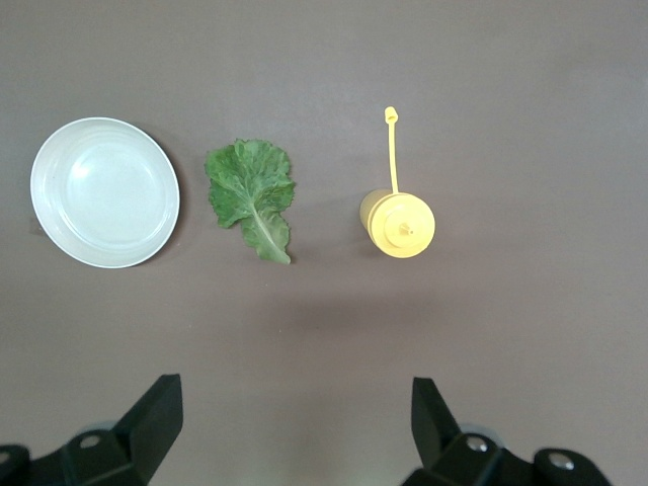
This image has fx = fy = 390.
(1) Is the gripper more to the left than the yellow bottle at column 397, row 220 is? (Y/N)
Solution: Y.
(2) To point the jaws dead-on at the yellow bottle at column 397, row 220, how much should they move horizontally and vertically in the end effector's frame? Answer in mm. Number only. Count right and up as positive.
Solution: (79, 59)
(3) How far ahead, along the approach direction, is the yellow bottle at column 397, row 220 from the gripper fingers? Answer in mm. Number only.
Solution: 210
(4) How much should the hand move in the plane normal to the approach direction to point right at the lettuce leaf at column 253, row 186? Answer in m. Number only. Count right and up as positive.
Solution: (-0.082, 0.094)
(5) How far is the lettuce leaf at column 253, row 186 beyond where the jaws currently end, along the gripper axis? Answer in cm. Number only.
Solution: 37.0
